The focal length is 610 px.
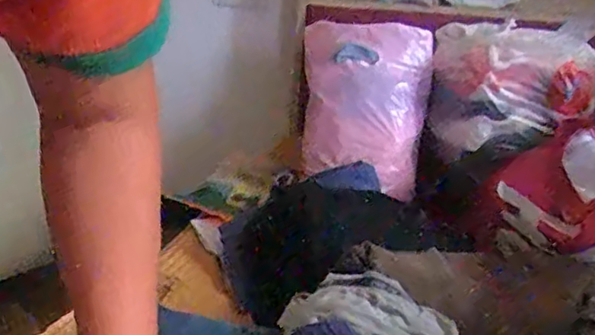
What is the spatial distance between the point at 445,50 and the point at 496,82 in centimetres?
15.7

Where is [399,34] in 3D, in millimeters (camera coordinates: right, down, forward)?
(167, -216, 996)

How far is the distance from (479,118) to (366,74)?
0.19m

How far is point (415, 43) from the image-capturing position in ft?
3.23

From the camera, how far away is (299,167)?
3.327ft

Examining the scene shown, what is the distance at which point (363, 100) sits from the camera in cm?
98.9

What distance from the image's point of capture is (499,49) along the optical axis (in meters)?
0.94

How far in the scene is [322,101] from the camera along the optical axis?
1.01m

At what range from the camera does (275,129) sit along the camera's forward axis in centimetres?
106.0

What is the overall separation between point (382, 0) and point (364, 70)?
22.15 inches

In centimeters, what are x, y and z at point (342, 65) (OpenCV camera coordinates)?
(7.4, -17.0, 101.3)

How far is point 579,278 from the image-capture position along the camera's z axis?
2.334 ft

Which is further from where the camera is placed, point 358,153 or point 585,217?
point 358,153

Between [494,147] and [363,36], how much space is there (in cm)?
27.7

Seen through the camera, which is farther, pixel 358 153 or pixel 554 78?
pixel 358 153

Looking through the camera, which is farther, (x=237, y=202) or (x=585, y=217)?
(x=237, y=202)

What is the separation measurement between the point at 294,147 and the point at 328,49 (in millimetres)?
174

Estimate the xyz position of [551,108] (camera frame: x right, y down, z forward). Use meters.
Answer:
(0.366, -0.085, 0.881)

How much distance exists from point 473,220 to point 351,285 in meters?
0.27

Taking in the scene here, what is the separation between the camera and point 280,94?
1.08 meters

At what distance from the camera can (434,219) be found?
2.955ft

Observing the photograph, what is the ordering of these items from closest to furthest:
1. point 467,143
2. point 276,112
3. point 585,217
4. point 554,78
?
point 585,217, point 554,78, point 467,143, point 276,112

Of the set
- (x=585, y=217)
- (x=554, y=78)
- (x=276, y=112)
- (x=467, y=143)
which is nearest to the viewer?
(x=585, y=217)
